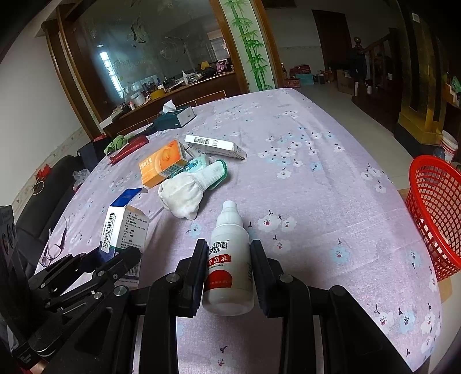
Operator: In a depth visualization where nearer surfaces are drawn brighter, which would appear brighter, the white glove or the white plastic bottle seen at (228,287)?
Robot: The white plastic bottle.
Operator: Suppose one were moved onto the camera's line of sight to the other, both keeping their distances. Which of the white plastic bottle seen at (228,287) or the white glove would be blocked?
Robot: The white glove.
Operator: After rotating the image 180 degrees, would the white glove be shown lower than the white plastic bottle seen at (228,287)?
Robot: Yes.
